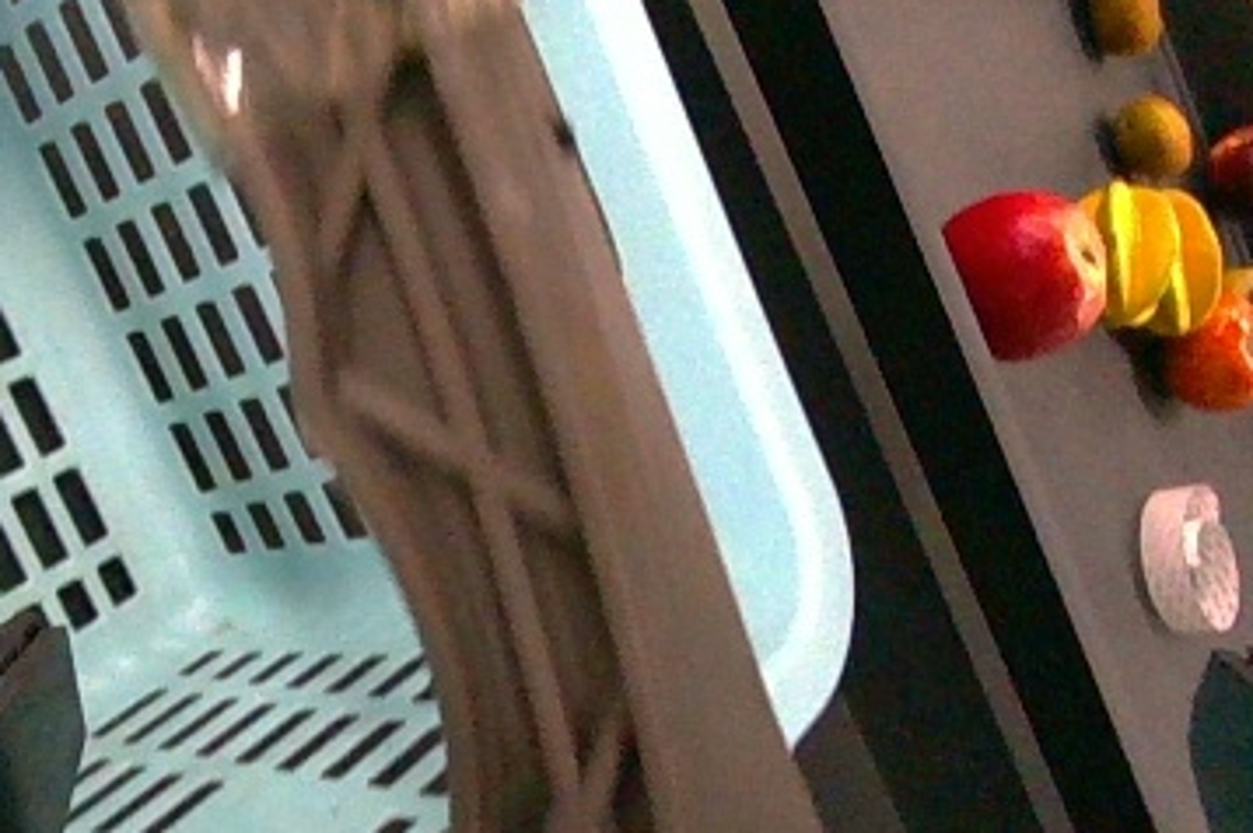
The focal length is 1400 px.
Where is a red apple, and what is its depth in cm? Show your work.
Location: (1030, 250)
Edges: (1005, 194), (1065, 343)
Size in pixels = √((1065 − 1005)² + (343 − 194)²) = 161 px
Physical size ≈ 9.1 cm
Depth = focal length × physical size ÷ size in pixels = 1400 × 9.1 ÷ 161 = 79.1 cm
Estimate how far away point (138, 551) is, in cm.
39.4
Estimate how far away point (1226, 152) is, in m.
1.176
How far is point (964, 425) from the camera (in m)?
0.680
